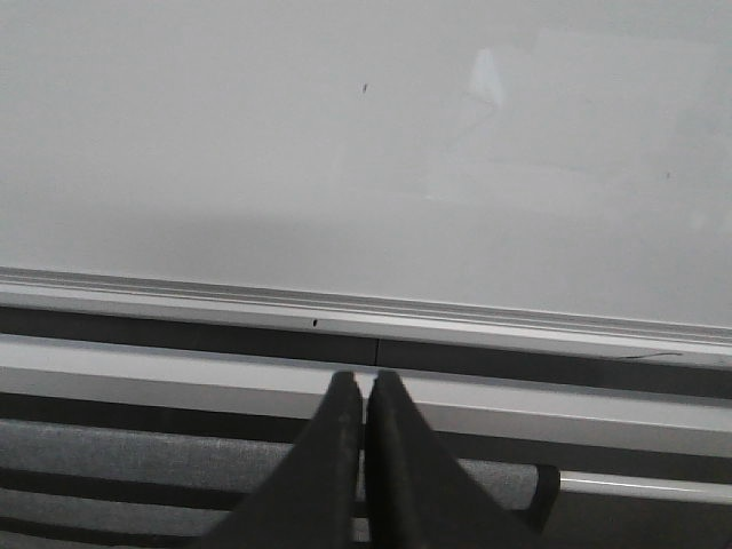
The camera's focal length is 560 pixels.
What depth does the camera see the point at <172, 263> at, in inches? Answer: 9.0
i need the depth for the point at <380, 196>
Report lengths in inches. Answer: 8.0
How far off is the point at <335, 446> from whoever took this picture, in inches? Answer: 3.2
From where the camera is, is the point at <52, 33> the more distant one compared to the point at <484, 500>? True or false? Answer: True.
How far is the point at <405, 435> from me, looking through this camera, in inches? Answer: 3.4
